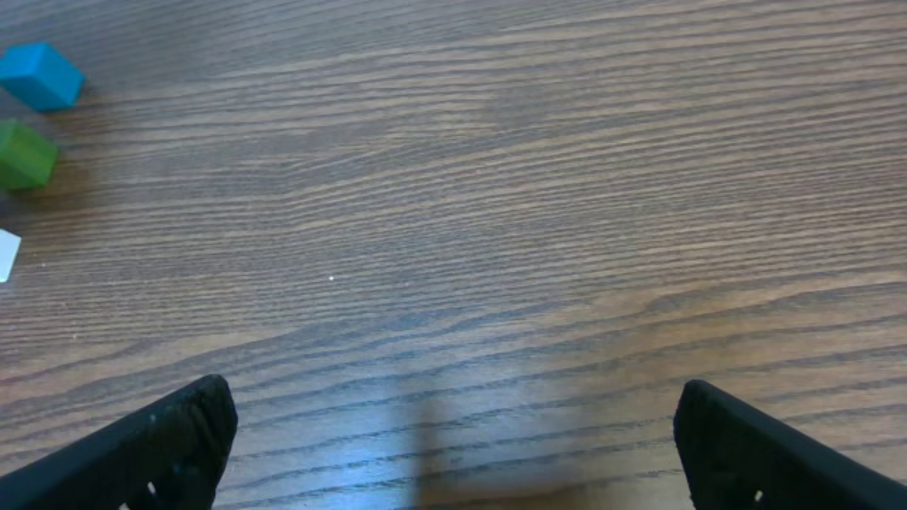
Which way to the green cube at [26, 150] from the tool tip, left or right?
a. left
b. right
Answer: a
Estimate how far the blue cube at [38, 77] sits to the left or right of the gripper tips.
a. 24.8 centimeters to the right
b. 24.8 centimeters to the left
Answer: b
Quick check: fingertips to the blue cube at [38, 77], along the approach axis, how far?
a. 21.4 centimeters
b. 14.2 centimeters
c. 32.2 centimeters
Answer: a
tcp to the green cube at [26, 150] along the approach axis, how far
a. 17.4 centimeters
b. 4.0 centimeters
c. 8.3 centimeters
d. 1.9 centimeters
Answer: a
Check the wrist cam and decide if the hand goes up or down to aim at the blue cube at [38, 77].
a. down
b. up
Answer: b
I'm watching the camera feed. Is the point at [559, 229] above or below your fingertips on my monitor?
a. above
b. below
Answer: a
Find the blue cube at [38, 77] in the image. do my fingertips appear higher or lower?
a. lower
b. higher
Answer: a
